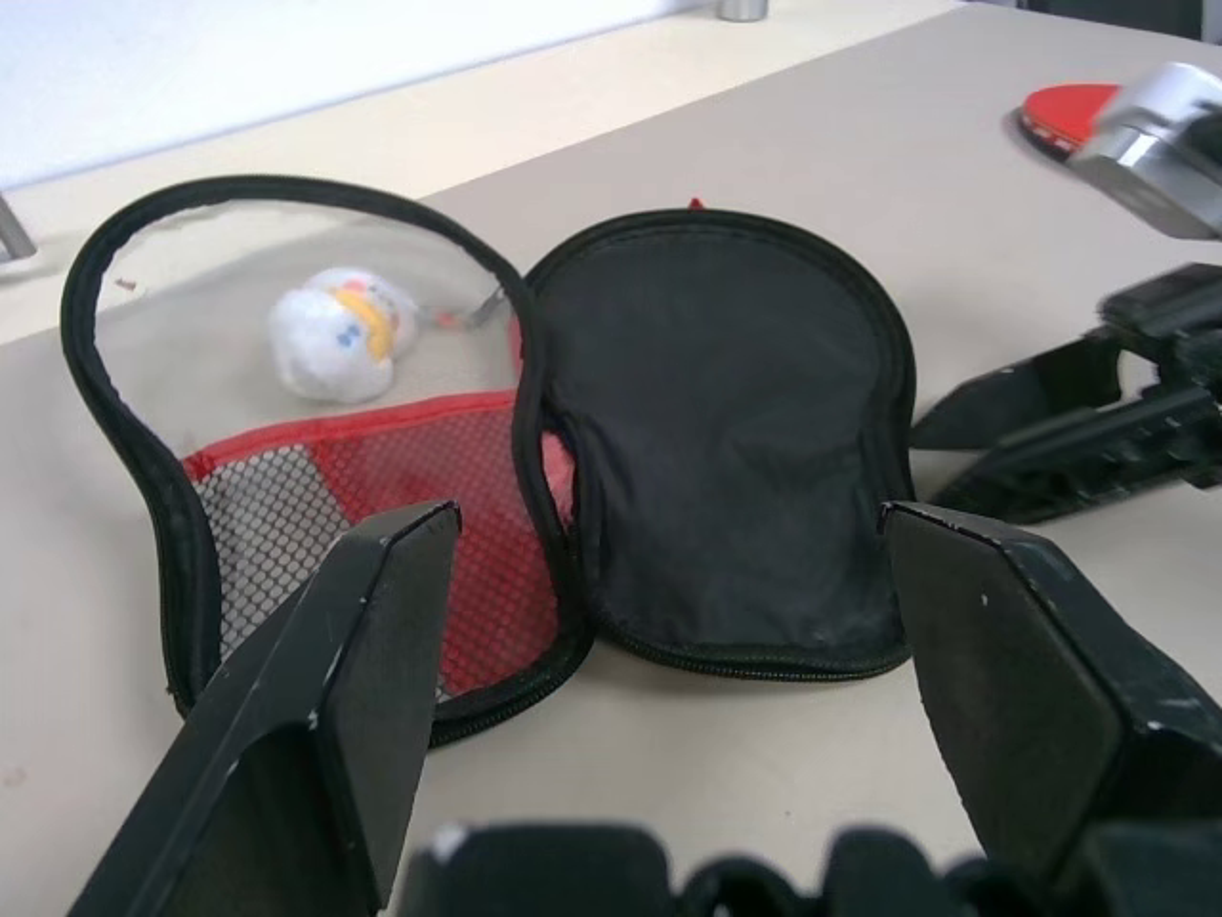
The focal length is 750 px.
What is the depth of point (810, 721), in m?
0.215
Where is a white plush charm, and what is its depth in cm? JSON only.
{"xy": [340, 329], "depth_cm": 29.8}
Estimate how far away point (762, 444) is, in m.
0.285
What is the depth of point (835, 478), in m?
0.272
